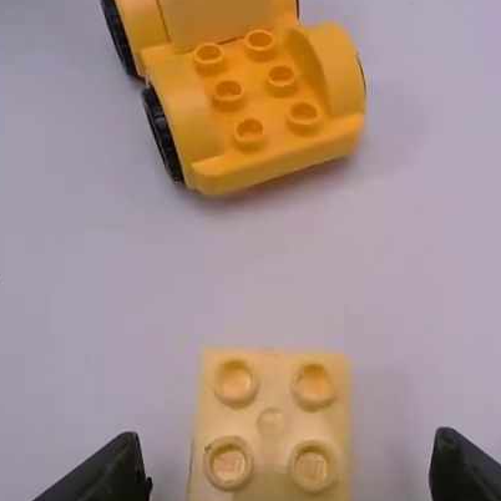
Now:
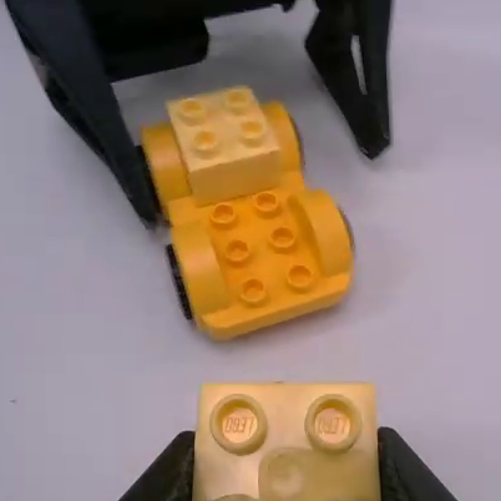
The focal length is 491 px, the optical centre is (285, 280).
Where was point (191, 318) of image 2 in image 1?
[177, 176]
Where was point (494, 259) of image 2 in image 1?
out of view
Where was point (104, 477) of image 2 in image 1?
[86, 355]
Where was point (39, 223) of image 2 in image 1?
out of view
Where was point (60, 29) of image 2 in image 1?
out of view
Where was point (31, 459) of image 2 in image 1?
out of view
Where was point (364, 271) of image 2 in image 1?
[373, 129]
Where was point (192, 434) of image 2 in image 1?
on the gripper
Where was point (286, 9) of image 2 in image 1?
out of view
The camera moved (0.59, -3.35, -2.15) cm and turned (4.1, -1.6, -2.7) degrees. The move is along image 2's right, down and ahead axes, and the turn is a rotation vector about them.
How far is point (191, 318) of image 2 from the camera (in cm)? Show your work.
Same point in image 1: (177, 176)
Lens distortion: small
With the camera's turn undone = (177, 176) rotated by (-4.1, 1.6, 2.7) degrees = (197, 208)
Disparity in y = 208 - 318 = -110 px
Pixels from centre = 208 - 280 = -72 px
Depth = (focal length * move down - pixels from centre * move ahead) / disparity = (491 * (-3.35) - (-72) * (-2.15)) / (-110) = (-1644.85 - 154.8) / (-110) = -1799.65 / (-110) = 16.4 cm
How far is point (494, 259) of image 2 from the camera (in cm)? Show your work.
Same point in image 1: out of view, so can't triangulate
Depth ≈ 19.1 cm
